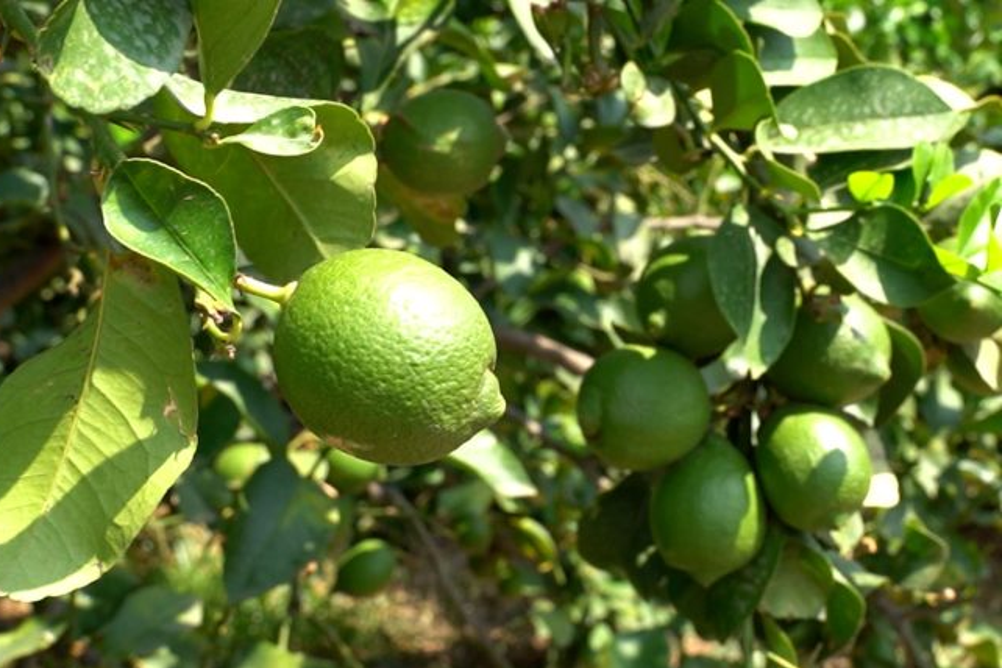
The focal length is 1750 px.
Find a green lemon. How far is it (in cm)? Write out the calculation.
Location: (387, 358)
Edge pixels: (291, 295), (490, 423)
Span in the image = sqrt((490 - 291)^2 + (423 - 295)^2) = 237 px
Real span: about 6.1 cm
Depth = focal length * real span / span in the image = 1750 * 6.1 / 237 = 45.0 cm
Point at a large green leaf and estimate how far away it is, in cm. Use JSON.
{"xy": [81, 442], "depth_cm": 45.6}
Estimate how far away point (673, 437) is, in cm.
58.2
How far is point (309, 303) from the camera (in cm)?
45.5
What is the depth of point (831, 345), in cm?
57.9
